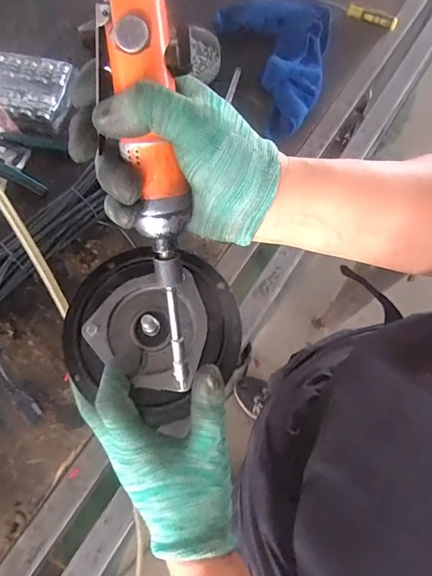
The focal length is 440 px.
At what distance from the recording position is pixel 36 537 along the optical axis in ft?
1.76

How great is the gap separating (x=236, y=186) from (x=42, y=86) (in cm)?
65.5

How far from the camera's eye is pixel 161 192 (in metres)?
0.27

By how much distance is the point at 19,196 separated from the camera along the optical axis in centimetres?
69.7

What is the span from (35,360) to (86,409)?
29.2cm

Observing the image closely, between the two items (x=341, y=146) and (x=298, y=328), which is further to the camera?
(x=341, y=146)

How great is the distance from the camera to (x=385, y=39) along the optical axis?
859mm

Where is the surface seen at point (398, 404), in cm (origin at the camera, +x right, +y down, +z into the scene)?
(11.4, 7.2, 28.5)

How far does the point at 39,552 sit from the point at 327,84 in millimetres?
833

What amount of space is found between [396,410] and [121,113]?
0.24 metres

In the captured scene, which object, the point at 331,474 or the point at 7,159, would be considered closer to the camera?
the point at 331,474

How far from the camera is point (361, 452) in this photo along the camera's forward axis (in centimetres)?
29.8

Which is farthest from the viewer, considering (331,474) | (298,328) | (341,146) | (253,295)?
(341,146)

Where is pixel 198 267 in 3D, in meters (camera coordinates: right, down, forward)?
(-0.015, -0.018, 0.375)

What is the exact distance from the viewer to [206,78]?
814mm

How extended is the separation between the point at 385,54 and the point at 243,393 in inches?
39.85

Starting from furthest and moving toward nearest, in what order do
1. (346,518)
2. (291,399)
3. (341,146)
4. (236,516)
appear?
(341,146) → (236,516) → (291,399) → (346,518)

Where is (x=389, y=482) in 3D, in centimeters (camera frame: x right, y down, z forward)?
(9.8, 10.8, 26.0)

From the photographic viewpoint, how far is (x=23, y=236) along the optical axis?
0.34 m

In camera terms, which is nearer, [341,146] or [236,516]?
[236,516]

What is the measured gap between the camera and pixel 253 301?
650 millimetres

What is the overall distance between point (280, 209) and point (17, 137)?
59.8cm

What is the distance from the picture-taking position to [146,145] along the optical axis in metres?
0.25
